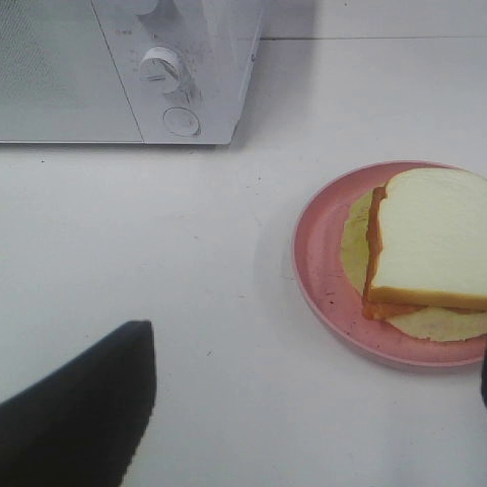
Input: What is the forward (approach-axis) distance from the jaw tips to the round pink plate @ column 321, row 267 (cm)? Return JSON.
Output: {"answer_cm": 28.5}
